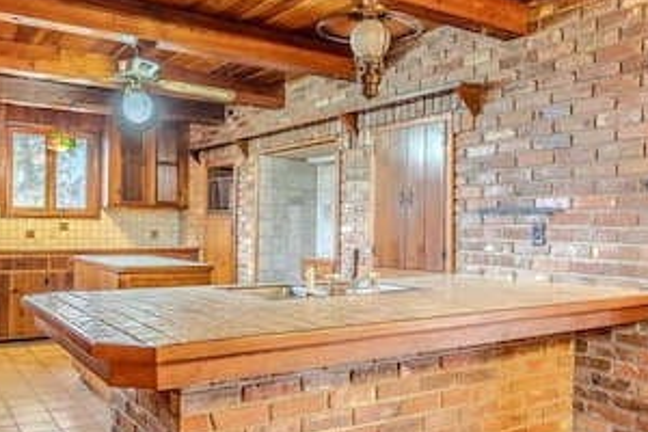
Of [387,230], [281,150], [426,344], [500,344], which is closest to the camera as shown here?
[426,344]

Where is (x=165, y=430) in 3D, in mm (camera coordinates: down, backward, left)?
(748, -2210, 553)

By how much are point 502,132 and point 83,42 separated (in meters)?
3.05

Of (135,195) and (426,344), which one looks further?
(135,195)

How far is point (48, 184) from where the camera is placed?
7.03 metres

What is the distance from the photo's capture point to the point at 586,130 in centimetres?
324

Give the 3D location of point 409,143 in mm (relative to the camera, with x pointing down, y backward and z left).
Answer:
(-500, -4497, -590)

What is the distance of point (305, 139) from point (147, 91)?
1.43 metres

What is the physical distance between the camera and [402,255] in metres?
4.53

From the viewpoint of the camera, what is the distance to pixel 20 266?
649 cm

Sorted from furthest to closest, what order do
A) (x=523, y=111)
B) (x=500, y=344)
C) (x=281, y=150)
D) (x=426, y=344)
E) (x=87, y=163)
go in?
(x=87, y=163) → (x=281, y=150) → (x=523, y=111) → (x=500, y=344) → (x=426, y=344)

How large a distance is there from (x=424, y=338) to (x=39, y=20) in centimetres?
268

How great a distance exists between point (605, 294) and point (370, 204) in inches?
87.9

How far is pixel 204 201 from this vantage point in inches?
297

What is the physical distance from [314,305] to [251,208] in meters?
4.10

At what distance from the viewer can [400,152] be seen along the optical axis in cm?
458

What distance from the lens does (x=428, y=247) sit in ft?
13.9

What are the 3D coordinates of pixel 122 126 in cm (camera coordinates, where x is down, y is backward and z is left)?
(-99, -713, 225)

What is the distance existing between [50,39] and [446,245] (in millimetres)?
3168

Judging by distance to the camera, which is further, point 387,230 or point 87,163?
point 87,163

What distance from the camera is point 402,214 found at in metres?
4.54

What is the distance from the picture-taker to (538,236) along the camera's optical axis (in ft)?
11.5

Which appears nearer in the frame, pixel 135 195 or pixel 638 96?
pixel 638 96
